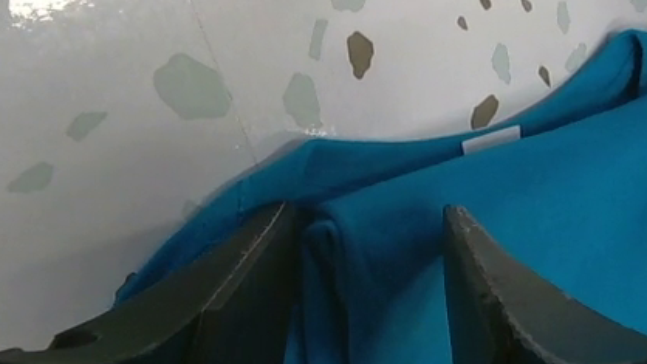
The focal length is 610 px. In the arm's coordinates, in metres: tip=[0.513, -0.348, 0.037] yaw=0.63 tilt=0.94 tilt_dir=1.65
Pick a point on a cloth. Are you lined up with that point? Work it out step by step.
Cloth: at (602, 200)
Where the gripper would land if lowered vertically: (368, 216)
Error right in the picture ≈ 0.089 m
Error up in the picture ≈ -0.007 m (as if seen from straight overhead; perspective puts the point's pixel above the landing spot)
Picture right, in the arm's axes = (cos(yaw), sin(yaw)) = (cos(0.63), sin(0.63)) = (0.808, 0.589)
Picture up, in the arm's axes = (-sin(yaw), cos(yaw)) = (-0.589, 0.808)
Move = error right × picture right + error up × picture up = 0.089 × (0.808, 0.589) + (-0.007) × (-0.589, 0.808) = (0.076, 0.047) m
Target = tip + move = (0.513, -0.348) + (0.076, 0.047) = (0.589, -0.301) m
Distance to move = √(0.076² + 0.047²) = 0.089 m
Lined up (within 0.02 m)? 0.089 ≥ 0.02, so no
